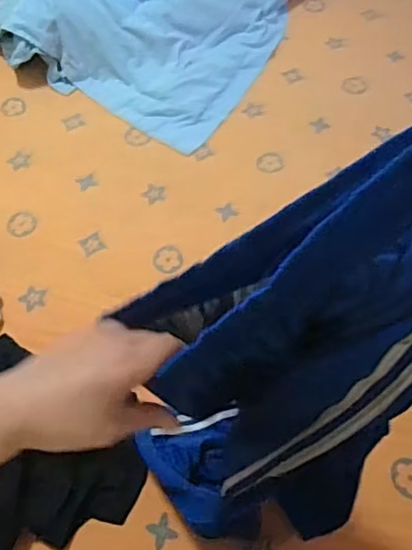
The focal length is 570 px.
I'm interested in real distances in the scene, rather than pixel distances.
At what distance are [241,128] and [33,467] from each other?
79.8 cm

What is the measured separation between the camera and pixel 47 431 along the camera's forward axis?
379 mm

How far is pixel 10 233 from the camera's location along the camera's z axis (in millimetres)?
1044

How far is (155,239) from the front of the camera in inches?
41.89

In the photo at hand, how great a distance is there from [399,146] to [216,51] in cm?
110.5

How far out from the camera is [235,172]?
1171 mm

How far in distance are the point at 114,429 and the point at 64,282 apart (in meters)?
0.639

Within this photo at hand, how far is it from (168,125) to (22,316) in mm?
528

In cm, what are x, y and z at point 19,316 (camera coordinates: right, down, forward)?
(-31.5, 6.8, 95.7)

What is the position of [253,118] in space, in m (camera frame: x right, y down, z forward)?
(0.104, -0.350, 1.254)

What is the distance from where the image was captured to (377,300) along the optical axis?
0.359 meters

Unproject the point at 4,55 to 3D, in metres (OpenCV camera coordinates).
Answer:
(-0.457, -0.497, 1.245)

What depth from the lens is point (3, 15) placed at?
3.887 ft

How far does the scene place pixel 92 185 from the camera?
1.121m

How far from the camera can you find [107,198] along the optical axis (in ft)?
3.635

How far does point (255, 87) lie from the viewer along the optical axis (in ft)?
4.247

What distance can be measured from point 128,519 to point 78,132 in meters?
0.756

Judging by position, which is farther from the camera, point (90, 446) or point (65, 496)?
point (65, 496)

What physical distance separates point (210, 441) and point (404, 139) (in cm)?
65.0
